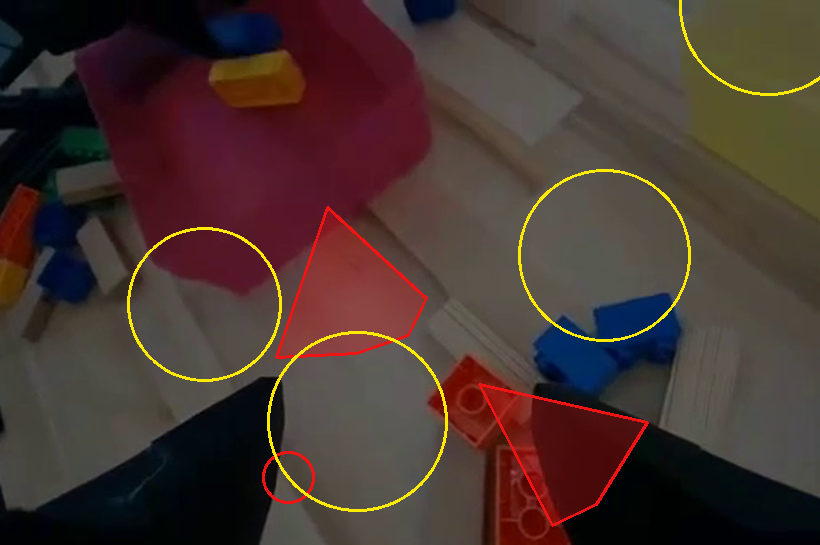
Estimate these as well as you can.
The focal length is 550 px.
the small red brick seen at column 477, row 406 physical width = 1.4 inches
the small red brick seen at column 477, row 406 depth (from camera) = 9.8 inches
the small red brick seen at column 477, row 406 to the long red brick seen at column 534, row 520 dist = 2.1 inches
